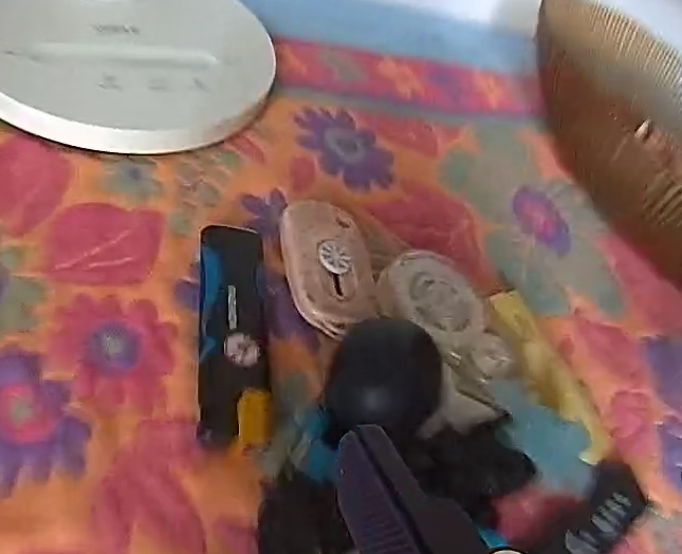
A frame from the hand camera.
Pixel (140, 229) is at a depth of 22.3 centimetres.
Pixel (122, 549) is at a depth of 15.5 centimetres.
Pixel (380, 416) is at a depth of 18.9 centimetres.
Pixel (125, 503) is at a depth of 16.3 centimetres.
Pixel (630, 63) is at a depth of 46.5 centimetres.
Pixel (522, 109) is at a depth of 41.3 centimetres.
